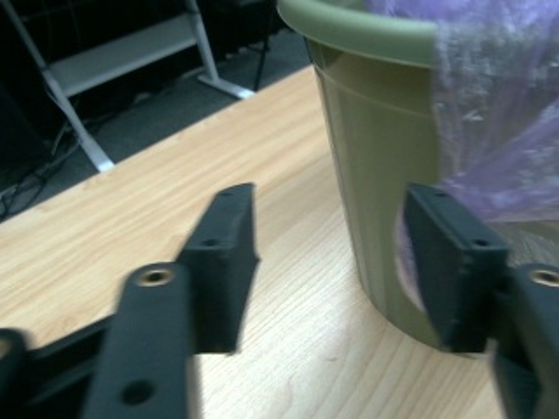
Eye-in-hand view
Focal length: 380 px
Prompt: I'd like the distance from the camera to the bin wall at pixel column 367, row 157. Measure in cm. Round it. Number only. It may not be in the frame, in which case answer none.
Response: 17

